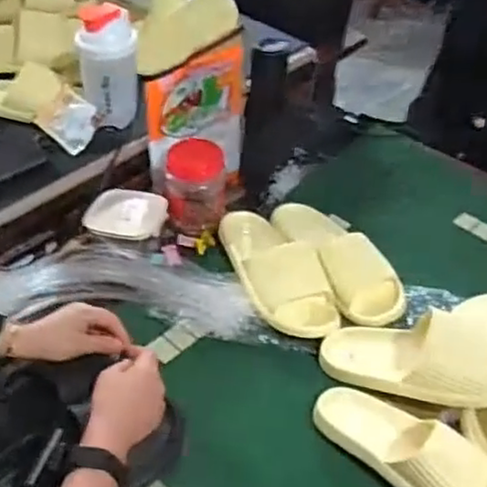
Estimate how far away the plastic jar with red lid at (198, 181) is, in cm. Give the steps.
Edge pixels: (195, 137), (195, 236)
True span across the view ~ 15.2 cm
Apparent span = 236 - 137 = 99 px
Focal length ~ 670 px
Distance = focal length * true span / apparent span = 670 * 15.2 / 99 = 102.9 cm
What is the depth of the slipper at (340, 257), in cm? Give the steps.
Edge pixels: (290, 202), (387, 325)
True span across the view ~ 22.6 cm
Apparent span = sqrt((387 - 290)**2 + (325 - 202)**2) = 157 px
Distance = focal length * true span / apparent span = 670 * 22.6 / 157 = 96.4 cm
